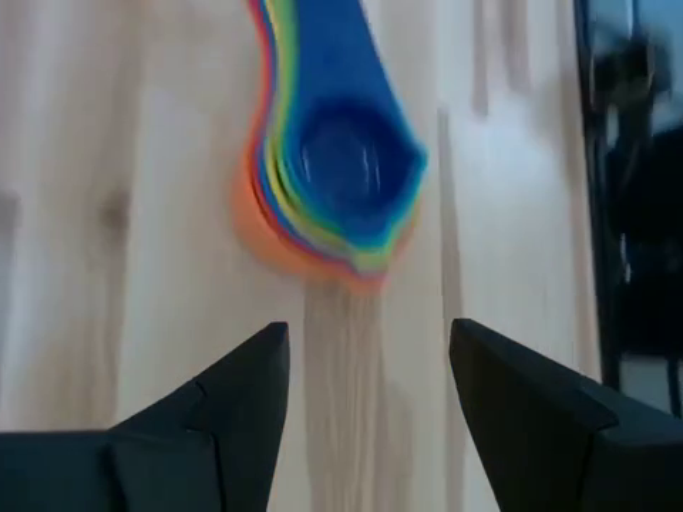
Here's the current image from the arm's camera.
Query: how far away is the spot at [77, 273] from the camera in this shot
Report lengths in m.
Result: 0.200 metres.
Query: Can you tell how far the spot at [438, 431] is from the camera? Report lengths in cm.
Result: 27.9 centimetres.
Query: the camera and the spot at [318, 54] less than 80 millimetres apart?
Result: No.
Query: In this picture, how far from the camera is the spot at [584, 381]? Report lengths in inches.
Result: 2.9 inches.
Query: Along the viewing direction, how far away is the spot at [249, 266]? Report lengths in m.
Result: 0.242 metres.
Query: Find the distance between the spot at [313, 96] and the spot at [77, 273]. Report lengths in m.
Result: 0.130 metres.
